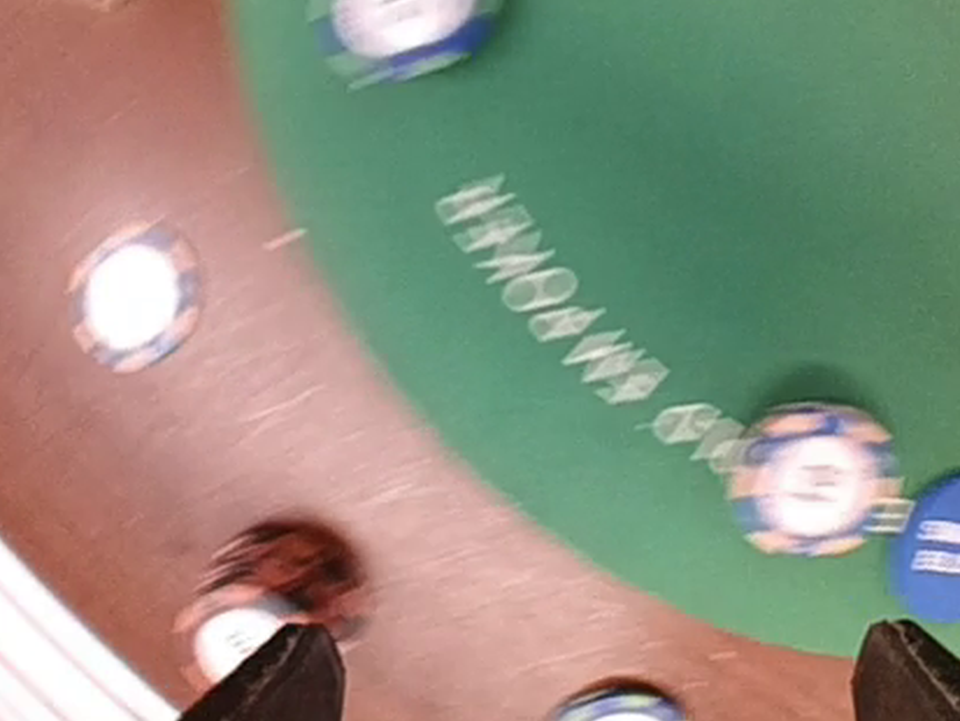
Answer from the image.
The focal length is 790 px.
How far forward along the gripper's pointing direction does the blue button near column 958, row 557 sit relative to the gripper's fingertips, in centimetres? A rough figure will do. 9
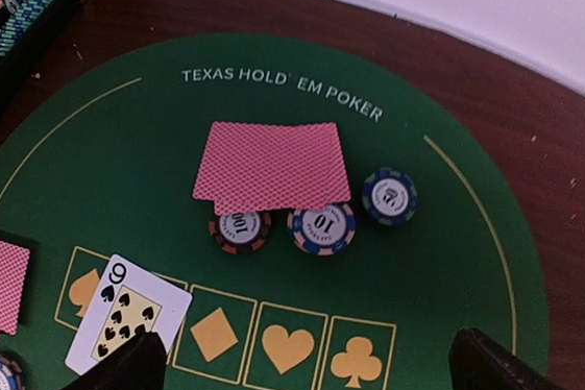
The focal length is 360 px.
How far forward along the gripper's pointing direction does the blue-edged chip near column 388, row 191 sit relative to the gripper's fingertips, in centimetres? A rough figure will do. 15
